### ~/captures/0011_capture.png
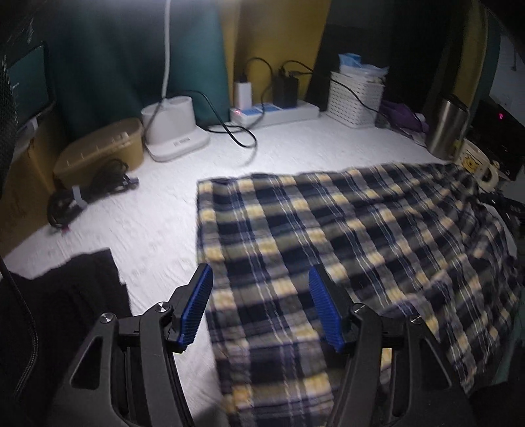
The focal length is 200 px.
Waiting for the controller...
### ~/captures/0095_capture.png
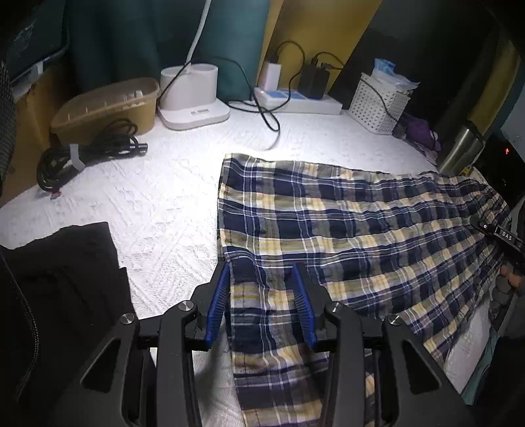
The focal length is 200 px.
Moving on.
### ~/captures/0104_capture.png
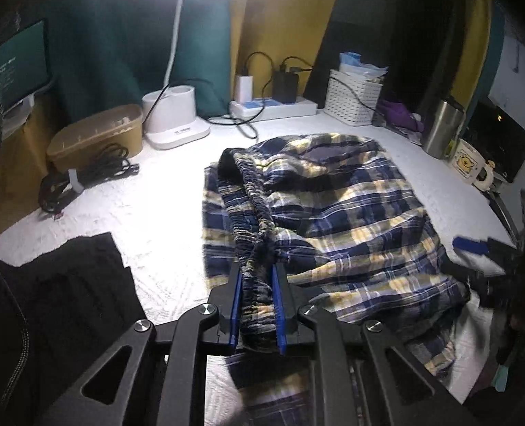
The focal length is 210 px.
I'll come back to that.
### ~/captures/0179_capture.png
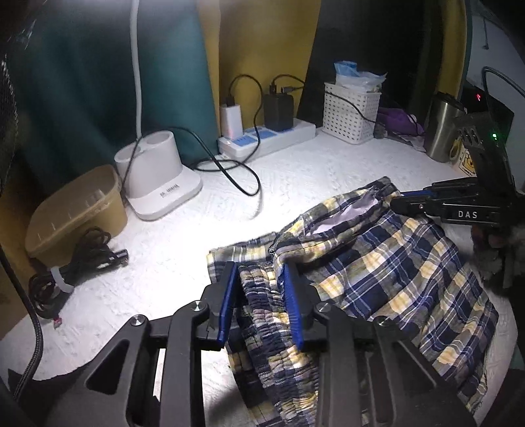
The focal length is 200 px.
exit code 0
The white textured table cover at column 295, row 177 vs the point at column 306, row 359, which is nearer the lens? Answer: the point at column 306, row 359
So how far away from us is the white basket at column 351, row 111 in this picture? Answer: 32.5 cm
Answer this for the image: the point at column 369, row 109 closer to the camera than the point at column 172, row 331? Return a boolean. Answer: false
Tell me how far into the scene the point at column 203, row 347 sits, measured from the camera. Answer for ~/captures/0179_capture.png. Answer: 6.5 cm
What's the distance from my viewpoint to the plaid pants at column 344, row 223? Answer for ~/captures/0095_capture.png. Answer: 18.0 cm
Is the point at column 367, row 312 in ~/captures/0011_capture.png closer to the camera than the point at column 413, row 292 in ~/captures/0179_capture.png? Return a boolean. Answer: true
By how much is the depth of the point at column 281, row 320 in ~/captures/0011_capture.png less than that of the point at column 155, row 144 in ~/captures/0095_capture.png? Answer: 7.7 cm
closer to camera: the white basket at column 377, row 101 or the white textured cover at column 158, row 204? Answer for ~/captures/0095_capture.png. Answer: the white textured cover
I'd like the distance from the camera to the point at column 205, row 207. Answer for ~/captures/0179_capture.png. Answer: 24.1 cm
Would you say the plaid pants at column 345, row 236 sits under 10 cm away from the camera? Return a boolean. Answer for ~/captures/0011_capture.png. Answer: false
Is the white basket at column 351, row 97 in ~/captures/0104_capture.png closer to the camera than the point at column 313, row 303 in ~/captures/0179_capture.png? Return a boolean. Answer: false
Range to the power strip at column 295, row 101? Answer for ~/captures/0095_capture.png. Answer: 32.2 cm
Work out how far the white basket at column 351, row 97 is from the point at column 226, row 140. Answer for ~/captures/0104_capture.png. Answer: 29.3 cm
